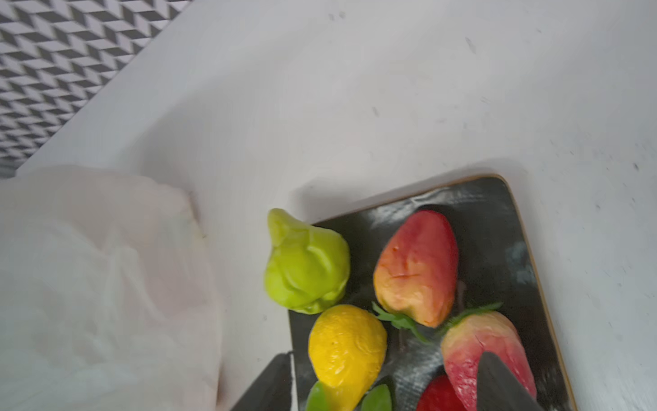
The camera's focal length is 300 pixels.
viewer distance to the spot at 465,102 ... 0.225 m
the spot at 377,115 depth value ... 0.262 m
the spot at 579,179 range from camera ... 0.184 m
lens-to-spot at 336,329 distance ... 0.200 m
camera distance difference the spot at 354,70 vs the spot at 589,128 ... 0.096 m
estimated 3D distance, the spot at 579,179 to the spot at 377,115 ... 0.155 m
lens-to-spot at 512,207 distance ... 0.191 m
